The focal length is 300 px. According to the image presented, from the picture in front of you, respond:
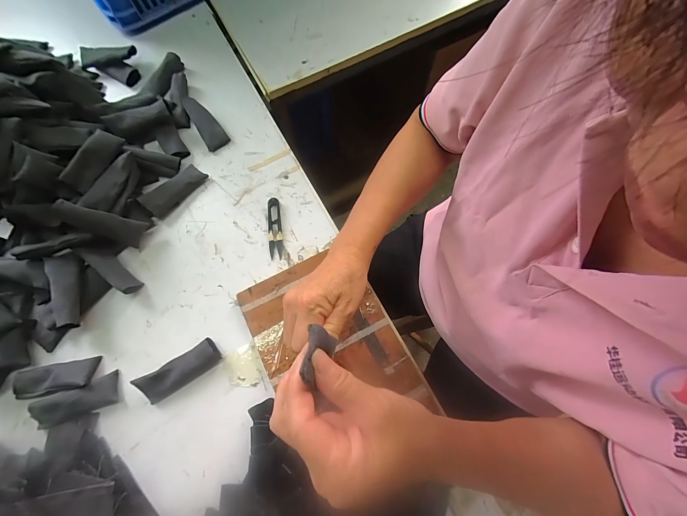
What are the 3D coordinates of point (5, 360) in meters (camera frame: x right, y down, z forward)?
(-0.456, 0.139, 0.399)

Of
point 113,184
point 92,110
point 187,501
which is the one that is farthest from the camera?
point 92,110

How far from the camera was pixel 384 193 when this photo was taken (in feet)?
1.053

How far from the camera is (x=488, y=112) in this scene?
249 mm

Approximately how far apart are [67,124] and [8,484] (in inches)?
18.53

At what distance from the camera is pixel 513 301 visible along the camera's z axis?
28.2 cm

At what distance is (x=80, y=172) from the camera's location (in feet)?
1.401

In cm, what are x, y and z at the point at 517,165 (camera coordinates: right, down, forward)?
(14.3, -7.5, 24.2)

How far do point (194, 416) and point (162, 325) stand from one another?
0.136 m

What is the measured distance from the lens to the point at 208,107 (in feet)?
1.764

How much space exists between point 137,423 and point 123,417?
0.074 ft

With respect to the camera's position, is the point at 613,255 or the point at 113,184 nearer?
the point at 613,255

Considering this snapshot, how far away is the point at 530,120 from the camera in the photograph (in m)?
0.220

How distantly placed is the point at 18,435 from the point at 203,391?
23.9 centimetres

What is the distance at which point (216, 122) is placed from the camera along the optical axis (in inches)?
20.71

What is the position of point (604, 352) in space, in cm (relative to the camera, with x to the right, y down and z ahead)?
(18.9, 6.8, 21.4)

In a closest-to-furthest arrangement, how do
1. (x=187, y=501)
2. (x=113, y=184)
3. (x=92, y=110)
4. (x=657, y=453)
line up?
(x=657, y=453) → (x=187, y=501) → (x=113, y=184) → (x=92, y=110)

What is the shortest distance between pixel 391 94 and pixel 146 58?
77.3 cm

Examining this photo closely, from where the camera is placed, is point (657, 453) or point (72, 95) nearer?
point (657, 453)

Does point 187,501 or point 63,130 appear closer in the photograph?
point 187,501

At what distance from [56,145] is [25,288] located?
8.32 inches

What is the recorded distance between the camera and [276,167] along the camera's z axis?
51.1 centimetres

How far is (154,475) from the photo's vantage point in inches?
14.57
